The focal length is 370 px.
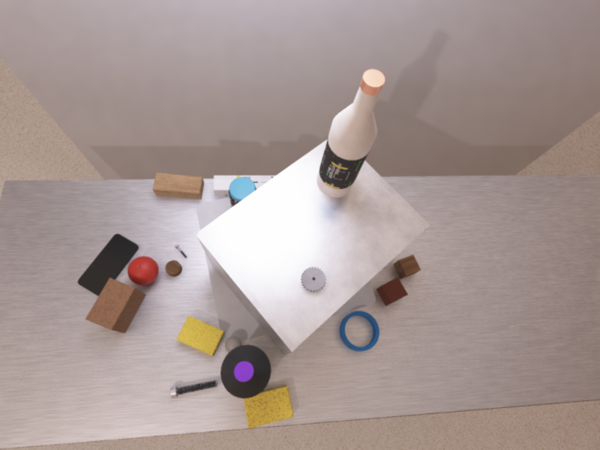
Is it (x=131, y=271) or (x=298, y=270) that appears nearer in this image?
(x=298, y=270)

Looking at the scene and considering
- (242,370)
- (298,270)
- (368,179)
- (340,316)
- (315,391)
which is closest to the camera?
(242,370)

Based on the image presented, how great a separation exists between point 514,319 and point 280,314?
0.671 metres

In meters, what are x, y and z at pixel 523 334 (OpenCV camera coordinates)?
(0.575, 0.283, 0.960)

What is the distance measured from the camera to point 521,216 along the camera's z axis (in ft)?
3.558

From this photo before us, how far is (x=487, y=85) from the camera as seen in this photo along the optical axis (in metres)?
1.211

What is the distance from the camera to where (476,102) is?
1.291m

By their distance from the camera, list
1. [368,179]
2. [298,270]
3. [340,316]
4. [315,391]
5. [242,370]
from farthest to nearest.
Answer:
[340,316], [315,391], [368,179], [298,270], [242,370]

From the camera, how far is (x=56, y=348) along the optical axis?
849 millimetres

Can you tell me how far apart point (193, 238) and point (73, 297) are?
1.020 feet

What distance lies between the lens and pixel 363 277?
71.5 cm

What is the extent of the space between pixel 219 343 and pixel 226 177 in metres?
0.426

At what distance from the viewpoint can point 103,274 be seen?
0.908m

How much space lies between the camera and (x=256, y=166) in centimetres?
160.9

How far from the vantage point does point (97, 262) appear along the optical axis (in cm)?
91.7

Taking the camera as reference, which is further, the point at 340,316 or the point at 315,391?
the point at 340,316

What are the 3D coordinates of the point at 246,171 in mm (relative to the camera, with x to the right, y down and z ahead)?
(-237, -237, 1646)

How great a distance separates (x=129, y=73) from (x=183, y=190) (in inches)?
15.87

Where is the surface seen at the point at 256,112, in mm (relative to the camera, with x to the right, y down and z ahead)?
(-147, -384, 1268)

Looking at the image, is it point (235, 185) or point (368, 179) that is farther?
point (235, 185)

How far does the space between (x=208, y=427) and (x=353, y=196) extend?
597 millimetres

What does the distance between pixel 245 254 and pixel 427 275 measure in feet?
1.744

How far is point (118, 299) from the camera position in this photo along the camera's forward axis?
0.816m
